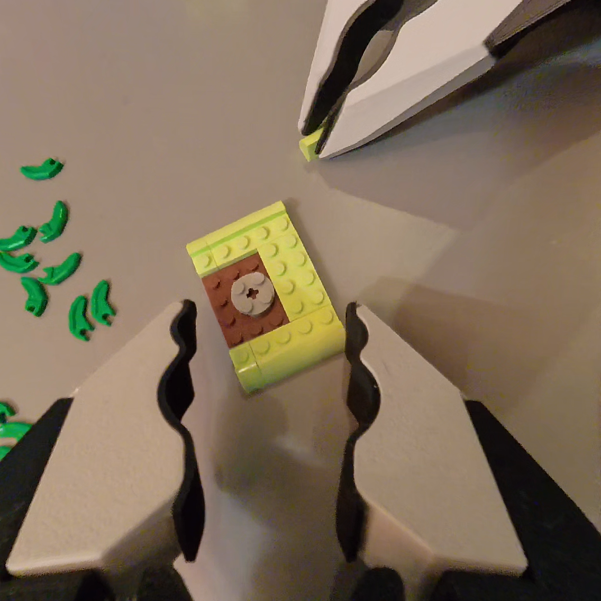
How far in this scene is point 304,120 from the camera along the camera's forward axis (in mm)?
173

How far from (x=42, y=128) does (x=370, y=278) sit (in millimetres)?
168

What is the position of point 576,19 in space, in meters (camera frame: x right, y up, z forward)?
(0.109, 0.110, 0.192)

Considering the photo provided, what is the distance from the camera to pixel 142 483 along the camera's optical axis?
6.9 cm

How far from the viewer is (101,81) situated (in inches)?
8.27

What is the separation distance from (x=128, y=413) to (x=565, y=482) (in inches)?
5.13

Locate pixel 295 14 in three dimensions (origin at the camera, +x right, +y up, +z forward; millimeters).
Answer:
(-4, 127, 210)

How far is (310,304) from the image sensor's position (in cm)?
15.3

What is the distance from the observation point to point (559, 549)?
0.205 ft

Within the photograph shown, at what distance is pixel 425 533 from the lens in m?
0.064

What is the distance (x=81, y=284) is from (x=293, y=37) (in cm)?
14.3

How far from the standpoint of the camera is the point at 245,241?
163mm

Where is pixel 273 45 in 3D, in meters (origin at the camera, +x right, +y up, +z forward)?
(-0.013, 0.112, 0.206)

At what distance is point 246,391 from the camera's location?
0.148 metres

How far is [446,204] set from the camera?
169mm
